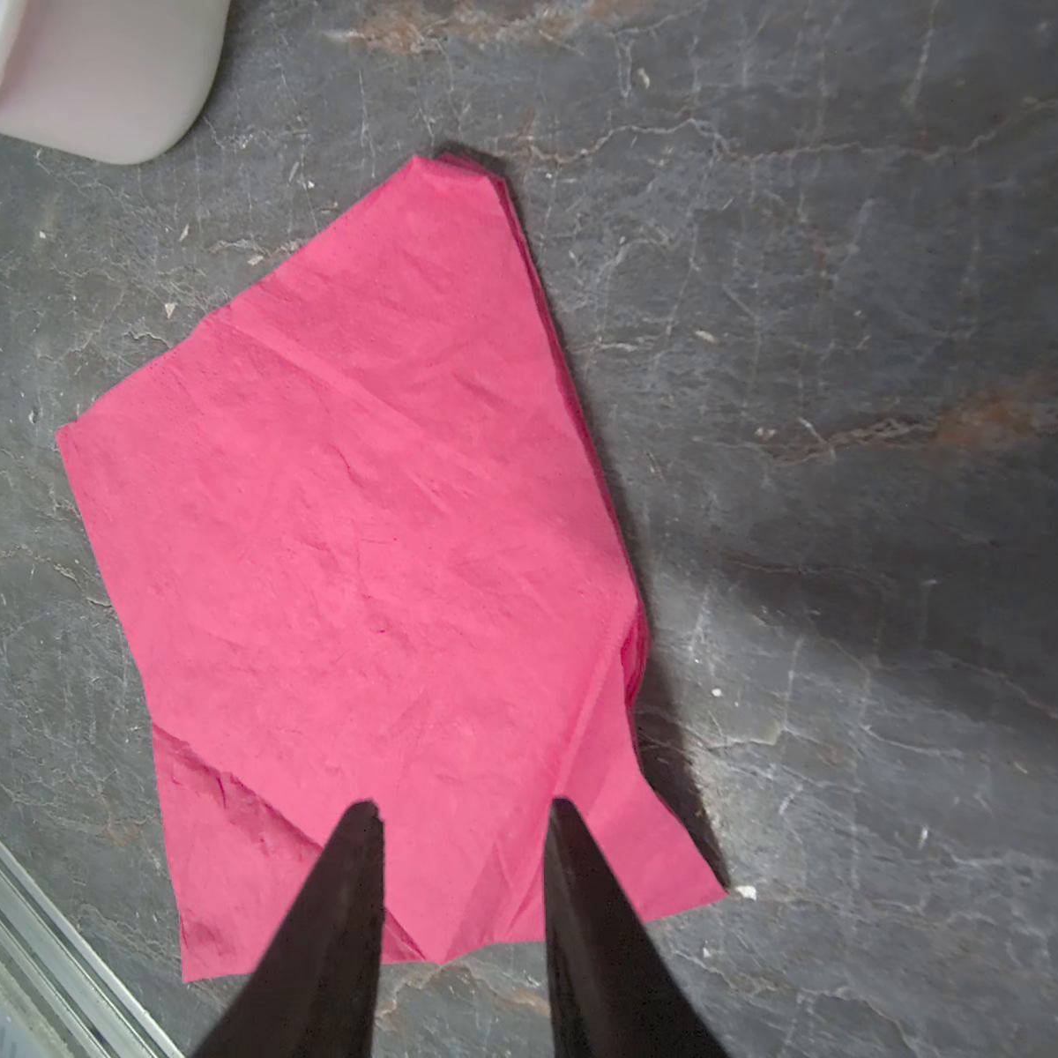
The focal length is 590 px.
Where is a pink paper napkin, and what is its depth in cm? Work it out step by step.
Position in the image: (339, 487)
Endpoints: (267, 277), (459, 954)
Span in the image = √((459 − 267)² + (954 − 277)²) = 704 px
Real span ≈ 20.0 cm
Distance from the camera = focal length × real span ÷ span in the image = 590 × 20.0 ÷ 704 = 16.8 cm
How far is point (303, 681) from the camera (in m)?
0.20
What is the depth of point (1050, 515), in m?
0.11
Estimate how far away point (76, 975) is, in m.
0.29
